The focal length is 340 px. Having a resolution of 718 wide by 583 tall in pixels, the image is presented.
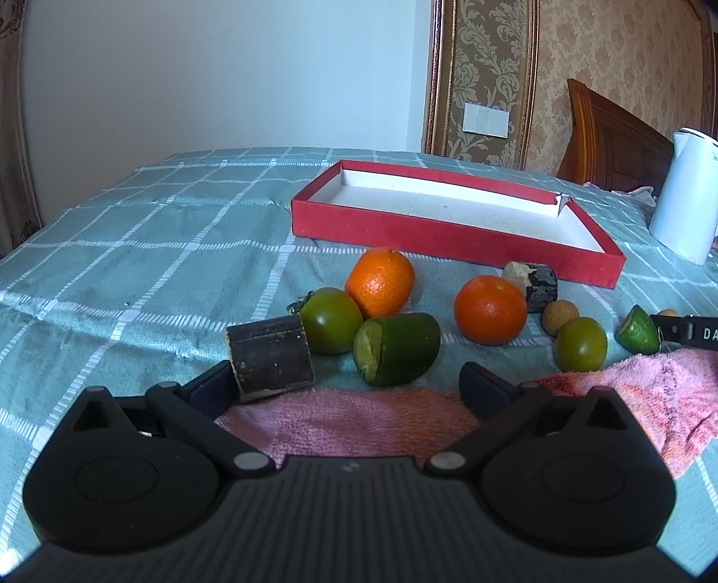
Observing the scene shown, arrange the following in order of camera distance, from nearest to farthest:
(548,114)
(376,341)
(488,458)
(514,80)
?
(488,458)
(376,341)
(514,80)
(548,114)

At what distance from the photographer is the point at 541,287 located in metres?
0.191

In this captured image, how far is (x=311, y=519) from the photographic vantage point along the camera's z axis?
4.4 cm

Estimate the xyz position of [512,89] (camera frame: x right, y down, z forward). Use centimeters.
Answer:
(50.2, -60.3, 81.8)

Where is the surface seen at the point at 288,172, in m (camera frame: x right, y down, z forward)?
(-0.094, -0.168, 0.482)

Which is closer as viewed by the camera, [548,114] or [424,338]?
[424,338]

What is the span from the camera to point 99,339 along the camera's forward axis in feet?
0.523

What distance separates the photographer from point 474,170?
0.601 m

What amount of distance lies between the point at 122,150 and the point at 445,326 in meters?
0.966

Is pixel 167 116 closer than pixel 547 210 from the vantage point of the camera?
No

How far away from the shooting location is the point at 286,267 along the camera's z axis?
245 millimetres

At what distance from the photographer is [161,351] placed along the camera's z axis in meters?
0.159

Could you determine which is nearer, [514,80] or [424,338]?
[424,338]

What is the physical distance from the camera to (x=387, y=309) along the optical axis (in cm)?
17.8

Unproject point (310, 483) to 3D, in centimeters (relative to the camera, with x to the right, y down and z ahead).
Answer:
(-0.7, 3.7, 5.4)

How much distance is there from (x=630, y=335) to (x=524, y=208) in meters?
0.264

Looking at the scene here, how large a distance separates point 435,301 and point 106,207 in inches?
16.30

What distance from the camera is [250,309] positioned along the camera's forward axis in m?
0.197

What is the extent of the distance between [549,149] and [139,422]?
4.406 feet

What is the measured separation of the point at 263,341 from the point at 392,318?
0.058 meters

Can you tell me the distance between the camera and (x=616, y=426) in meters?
0.065

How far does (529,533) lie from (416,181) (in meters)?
0.413

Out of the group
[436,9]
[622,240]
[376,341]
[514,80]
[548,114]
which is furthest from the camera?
[548,114]
